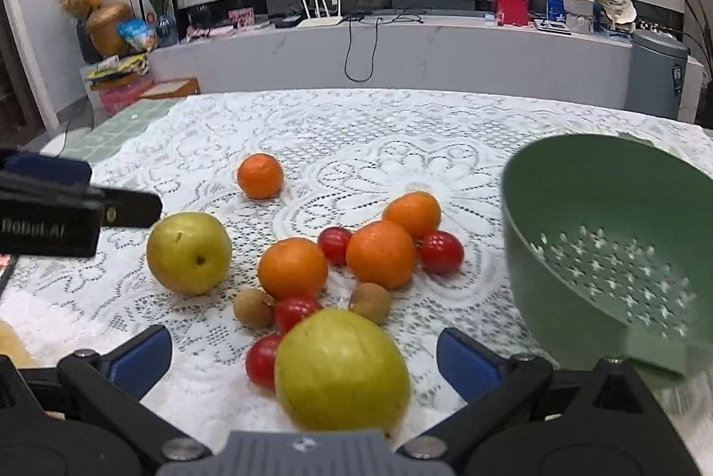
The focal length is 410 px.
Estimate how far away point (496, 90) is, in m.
1.529
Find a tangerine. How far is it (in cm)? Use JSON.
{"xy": [380, 255], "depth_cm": 25.8}
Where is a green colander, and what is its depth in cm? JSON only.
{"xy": [630, 252], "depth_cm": 25.2}
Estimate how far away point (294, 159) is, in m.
0.453
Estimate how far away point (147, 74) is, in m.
2.095
